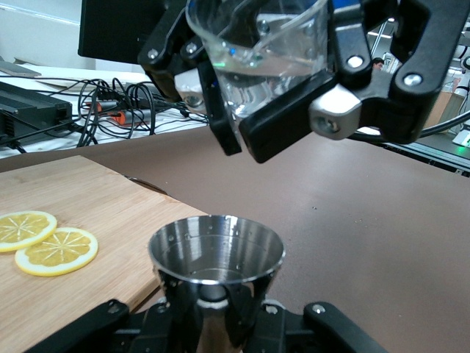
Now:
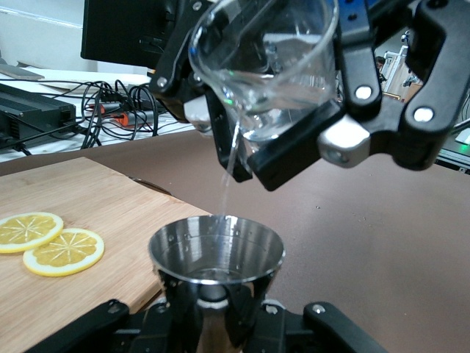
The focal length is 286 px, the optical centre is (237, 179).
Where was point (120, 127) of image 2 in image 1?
[116, 126]
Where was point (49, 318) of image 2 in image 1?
[40, 318]
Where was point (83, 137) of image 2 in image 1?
[79, 135]
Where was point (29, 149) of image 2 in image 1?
[24, 147]
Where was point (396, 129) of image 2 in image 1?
moved
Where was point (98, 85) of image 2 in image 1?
[95, 83]
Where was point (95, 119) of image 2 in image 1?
[92, 117]
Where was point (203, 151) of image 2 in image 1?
[201, 150]
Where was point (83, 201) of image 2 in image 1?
[77, 199]
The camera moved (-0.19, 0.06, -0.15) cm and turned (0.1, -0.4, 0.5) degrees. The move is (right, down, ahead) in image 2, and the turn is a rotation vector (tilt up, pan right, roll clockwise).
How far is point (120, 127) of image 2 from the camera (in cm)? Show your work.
Same point in image 1: (116, 126)
Lens distortion: small
With the camera's turn undone = (116, 126) rotated by (-0.1, 0.4, -0.5) degrees = (118, 128)
Disparity in x = 118 − 120 = -2 px, too small to triangulate
Depth ≈ 64.1 cm
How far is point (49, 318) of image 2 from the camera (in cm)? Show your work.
Same point in image 1: (40, 318)
Lens distortion: small
With the camera's turn undone = (40, 318) rotated by (-0.1, 0.4, -0.5) degrees = (44, 320)
Disparity in x = 44 − 49 = -5 px, too small to triangulate
Depth ≈ 19.0 cm
